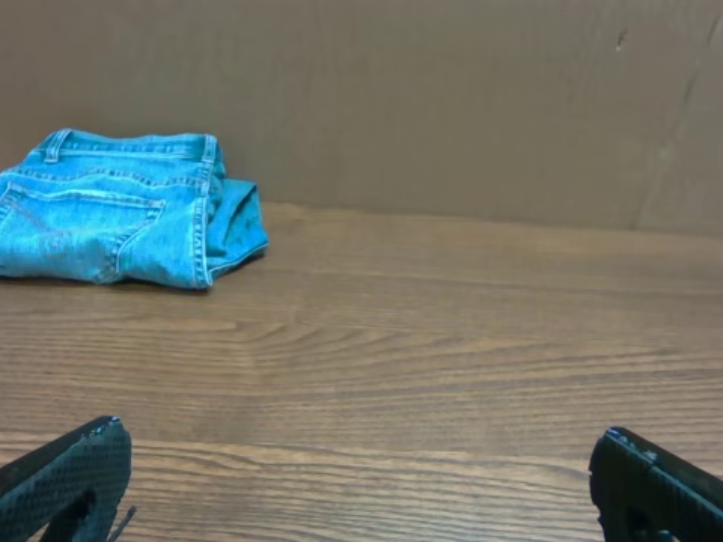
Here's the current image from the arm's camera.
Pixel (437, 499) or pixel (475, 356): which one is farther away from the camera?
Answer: pixel (475, 356)
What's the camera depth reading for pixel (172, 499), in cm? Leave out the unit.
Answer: 26.0
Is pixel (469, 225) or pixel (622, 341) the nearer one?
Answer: pixel (622, 341)
